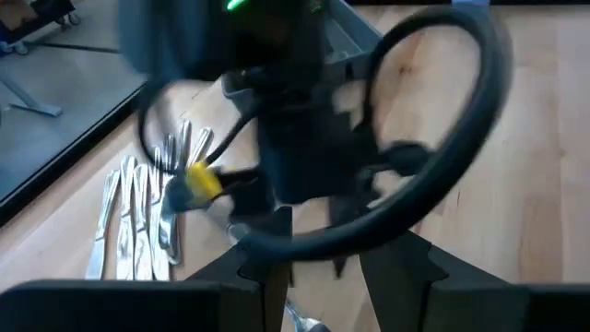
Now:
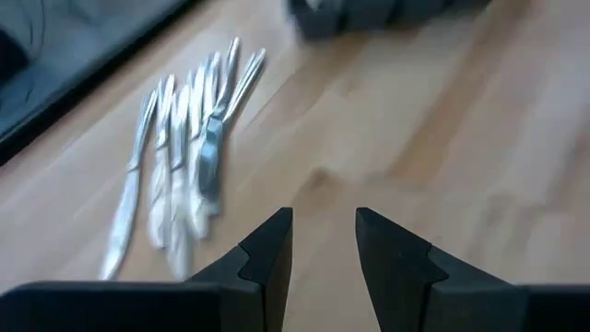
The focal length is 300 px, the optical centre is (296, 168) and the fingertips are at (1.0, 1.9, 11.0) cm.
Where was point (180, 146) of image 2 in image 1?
[142, 212]
